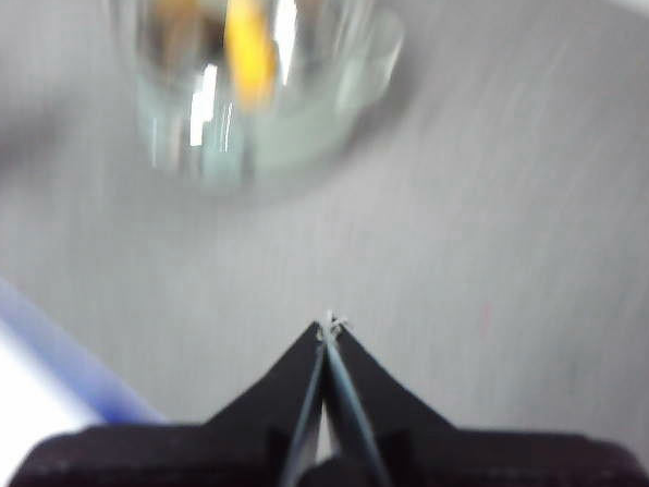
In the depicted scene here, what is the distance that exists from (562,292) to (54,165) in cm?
55.1

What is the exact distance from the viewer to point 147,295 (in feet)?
1.580

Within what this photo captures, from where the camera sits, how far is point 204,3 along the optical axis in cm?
53.8

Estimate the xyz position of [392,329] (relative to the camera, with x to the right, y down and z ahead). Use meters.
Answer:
(0.065, 0.082, 0.468)

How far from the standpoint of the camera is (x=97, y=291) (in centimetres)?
48.3

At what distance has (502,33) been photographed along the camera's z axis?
0.634 metres

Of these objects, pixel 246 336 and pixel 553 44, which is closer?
pixel 246 336

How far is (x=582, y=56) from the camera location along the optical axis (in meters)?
0.618

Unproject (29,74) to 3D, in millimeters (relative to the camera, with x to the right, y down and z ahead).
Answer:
(-356, -205, 599)

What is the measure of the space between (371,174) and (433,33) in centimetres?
23.4

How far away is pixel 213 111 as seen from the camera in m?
0.420

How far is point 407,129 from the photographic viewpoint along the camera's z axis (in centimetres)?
57.0

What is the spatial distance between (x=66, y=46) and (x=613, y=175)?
669 millimetres

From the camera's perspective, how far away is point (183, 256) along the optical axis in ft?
1.640

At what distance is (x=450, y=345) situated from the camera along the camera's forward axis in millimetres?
461

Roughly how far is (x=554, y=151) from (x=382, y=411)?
0.551 m

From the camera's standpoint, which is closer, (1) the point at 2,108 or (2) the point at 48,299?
(2) the point at 48,299

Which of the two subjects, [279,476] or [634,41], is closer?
[279,476]

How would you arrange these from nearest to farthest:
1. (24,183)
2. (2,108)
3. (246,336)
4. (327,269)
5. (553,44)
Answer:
(246,336) → (327,269) → (24,183) → (2,108) → (553,44)

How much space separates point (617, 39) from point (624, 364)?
427mm

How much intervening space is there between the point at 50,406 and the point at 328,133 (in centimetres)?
35.7

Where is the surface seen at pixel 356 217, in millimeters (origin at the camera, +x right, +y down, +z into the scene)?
(34, -28, 520)

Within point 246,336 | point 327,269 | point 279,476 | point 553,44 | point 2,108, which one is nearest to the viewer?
point 279,476
